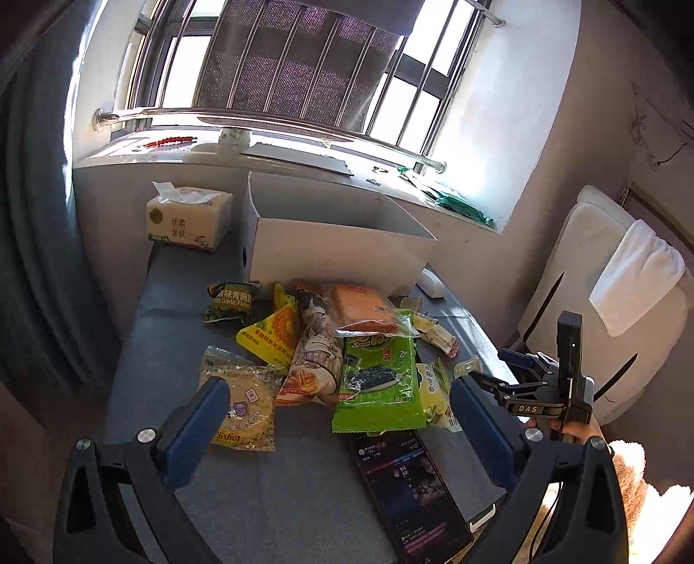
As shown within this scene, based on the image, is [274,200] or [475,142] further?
[475,142]

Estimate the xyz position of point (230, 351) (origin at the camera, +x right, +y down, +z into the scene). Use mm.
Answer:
(-123, 56, 273)

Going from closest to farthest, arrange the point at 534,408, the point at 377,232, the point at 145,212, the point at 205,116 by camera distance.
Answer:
the point at 534,408 < the point at 377,232 < the point at 145,212 < the point at 205,116

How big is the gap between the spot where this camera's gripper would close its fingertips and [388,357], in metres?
0.124

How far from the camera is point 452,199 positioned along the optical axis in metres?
0.698

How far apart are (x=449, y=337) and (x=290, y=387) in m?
0.271

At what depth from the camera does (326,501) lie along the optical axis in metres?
0.182

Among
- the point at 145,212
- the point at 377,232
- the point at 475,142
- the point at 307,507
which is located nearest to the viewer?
the point at 307,507

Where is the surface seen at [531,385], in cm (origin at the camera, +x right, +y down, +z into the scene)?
(21.7, 9.6, 23.8)

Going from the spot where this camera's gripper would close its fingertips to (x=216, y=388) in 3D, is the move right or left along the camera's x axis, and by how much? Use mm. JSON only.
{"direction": "left", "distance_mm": 50}

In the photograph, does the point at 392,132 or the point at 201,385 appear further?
the point at 392,132

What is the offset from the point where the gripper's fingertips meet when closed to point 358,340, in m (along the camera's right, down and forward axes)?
(0.017, 0.005, 0.135)

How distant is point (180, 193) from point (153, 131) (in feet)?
2.210

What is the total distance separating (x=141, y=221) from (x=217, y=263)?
0.249m

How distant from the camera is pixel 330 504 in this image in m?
0.180

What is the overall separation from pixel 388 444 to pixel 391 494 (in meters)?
0.054

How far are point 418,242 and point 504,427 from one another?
356mm

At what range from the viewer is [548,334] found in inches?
28.25

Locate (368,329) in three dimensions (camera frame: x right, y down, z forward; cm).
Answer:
(2.4, 2.6, 24.5)

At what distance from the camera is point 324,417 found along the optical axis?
24.9 centimetres

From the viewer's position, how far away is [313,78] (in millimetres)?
661

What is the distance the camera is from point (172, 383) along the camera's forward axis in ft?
0.714

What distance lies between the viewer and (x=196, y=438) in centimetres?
7.4

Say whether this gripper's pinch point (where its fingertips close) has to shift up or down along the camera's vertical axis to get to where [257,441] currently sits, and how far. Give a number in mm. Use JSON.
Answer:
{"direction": "down", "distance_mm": 85}

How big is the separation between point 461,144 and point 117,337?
54.90 inches

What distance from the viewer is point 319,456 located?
21.5cm

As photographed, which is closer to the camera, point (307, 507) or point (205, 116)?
point (307, 507)
